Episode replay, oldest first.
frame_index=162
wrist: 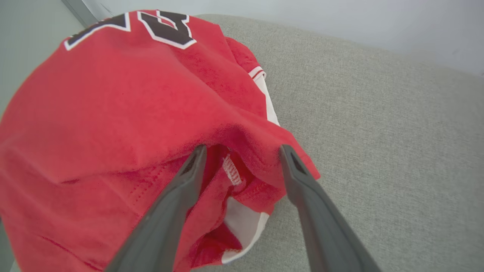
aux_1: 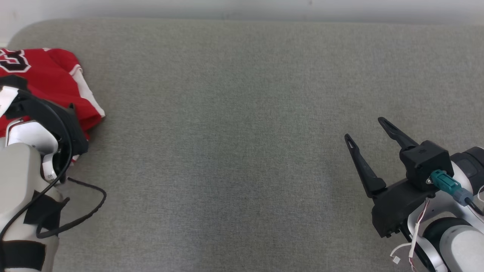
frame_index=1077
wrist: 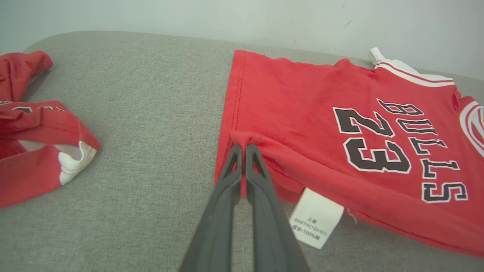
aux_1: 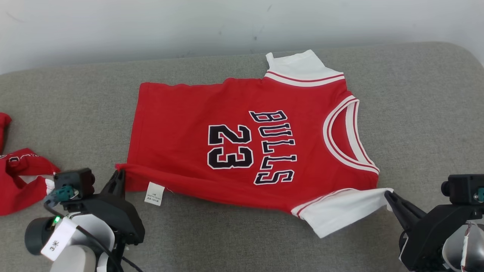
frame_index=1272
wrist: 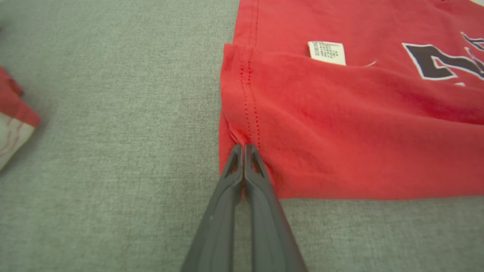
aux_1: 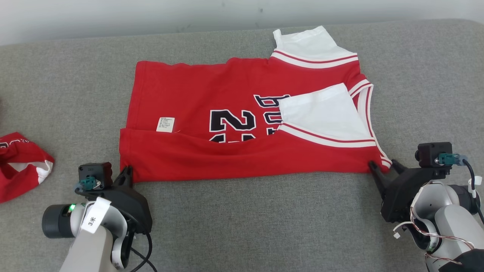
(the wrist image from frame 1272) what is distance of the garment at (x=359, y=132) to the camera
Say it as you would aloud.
Eleven centimetres
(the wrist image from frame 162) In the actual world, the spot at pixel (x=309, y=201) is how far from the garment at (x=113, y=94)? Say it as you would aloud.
Eleven centimetres
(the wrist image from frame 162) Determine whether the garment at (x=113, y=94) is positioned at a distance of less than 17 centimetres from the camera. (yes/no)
Yes
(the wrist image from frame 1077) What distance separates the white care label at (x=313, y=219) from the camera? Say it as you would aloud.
Eleven centimetres
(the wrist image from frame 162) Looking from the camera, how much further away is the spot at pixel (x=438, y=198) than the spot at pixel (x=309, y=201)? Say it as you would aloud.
Eight centimetres
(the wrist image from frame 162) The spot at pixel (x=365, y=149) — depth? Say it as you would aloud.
Seventeen centimetres
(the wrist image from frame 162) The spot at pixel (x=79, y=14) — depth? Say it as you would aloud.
Fifty-three centimetres
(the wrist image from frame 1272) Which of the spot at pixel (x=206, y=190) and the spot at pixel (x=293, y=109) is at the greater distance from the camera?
The spot at pixel (x=293, y=109)
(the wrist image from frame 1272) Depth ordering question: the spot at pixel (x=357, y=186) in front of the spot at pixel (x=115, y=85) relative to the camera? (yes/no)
Yes
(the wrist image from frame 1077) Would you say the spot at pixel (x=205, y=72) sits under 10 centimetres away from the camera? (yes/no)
No
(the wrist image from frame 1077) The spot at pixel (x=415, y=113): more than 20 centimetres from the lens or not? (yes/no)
Yes
